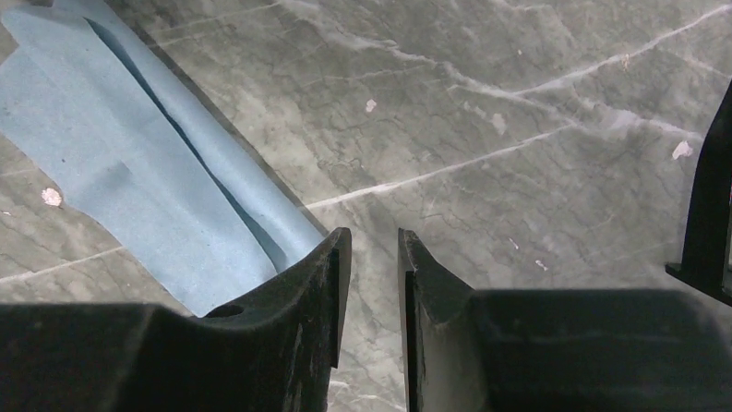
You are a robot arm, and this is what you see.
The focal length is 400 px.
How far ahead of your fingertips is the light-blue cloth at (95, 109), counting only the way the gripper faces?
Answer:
1.6 inches.
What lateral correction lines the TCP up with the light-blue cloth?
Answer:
4.3 inches left.
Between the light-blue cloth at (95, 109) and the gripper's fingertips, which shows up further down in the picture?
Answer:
The gripper's fingertips.
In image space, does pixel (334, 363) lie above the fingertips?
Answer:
No.
